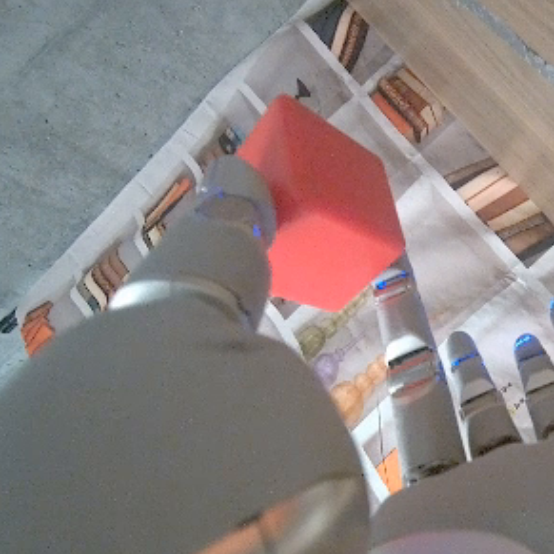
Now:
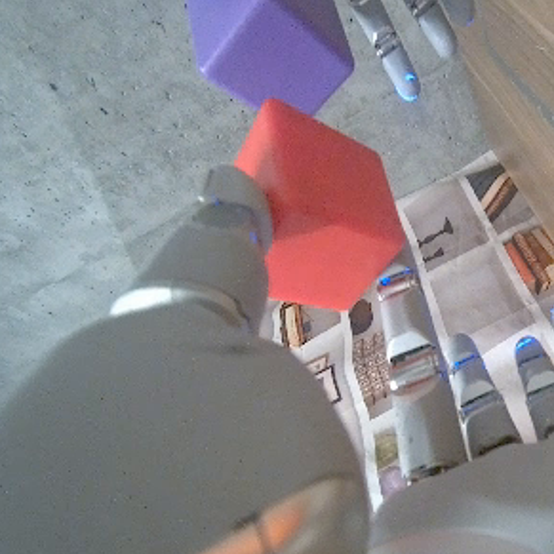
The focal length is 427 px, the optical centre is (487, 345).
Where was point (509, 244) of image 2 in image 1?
[376, 95]
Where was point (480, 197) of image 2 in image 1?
[329, 44]
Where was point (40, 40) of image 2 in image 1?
out of view
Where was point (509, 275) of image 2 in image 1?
[384, 130]
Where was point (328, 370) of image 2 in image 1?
hidden
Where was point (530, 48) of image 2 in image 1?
out of view
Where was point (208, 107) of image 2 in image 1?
out of view
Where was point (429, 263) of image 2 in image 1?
hidden
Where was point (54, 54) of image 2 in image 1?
out of view
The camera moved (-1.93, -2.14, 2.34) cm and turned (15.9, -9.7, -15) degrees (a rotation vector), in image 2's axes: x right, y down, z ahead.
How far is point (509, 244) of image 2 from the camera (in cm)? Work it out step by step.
Same point in image 1: (376, 95)
Lens distortion: small, but non-square pixels can throw off triangulation
Depth by eye ≈ 75.4 cm
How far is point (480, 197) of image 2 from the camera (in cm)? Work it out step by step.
Same point in image 1: (329, 44)
Lens distortion: small, but non-square pixels can throw off triangulation
Depth by eye ≈ 85.0 cm
